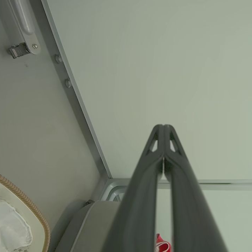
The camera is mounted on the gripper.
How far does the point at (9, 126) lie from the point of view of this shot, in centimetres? about 52.1 cm
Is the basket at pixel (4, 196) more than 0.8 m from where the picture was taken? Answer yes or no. no
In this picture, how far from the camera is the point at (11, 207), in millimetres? about 402 mm
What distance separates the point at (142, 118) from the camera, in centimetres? about 68.5 cm
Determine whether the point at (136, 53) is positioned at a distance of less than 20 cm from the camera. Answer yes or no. no
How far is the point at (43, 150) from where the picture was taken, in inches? about 24.8 in
